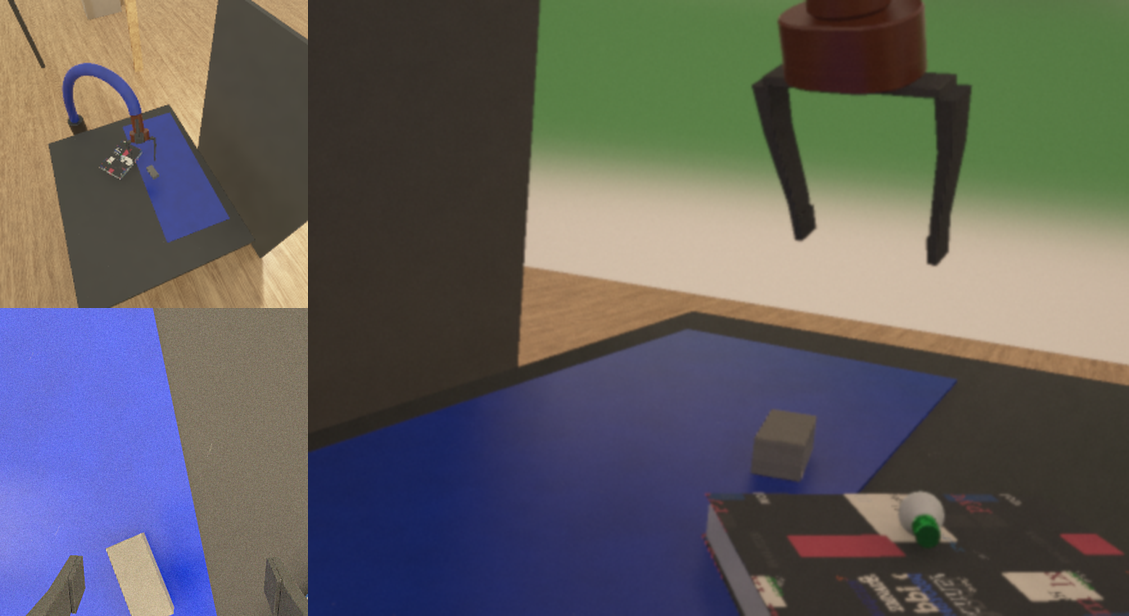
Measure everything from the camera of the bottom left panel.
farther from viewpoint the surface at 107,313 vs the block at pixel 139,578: the surface at 107,313
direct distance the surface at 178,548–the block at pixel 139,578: 44 millimetres
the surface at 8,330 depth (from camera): 355 millimetres
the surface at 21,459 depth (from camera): 334 millimetres
